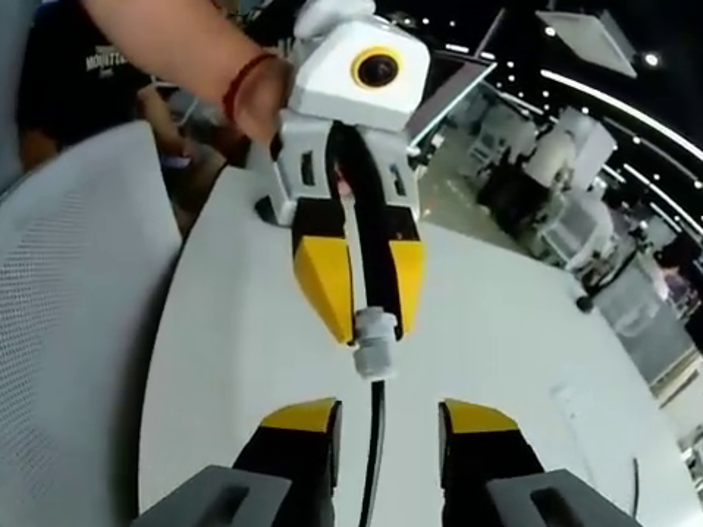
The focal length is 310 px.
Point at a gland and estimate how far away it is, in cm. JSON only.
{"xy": [373, 335], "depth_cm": 12.9}
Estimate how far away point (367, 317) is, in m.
0.13
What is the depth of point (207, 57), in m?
0.19
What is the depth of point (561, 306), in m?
0.75
